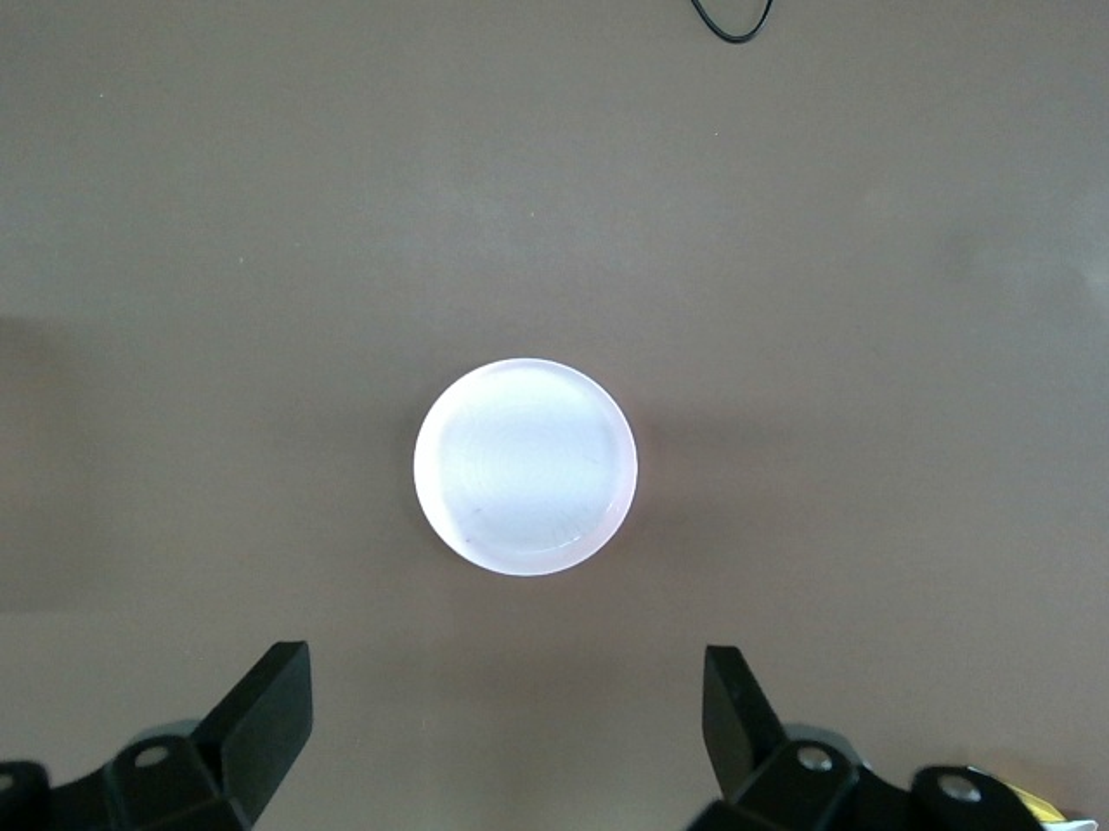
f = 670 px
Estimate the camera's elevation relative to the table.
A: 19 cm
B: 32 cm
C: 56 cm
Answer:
C: 56 cm
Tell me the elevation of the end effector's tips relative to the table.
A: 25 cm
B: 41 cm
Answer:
B: 41 cm
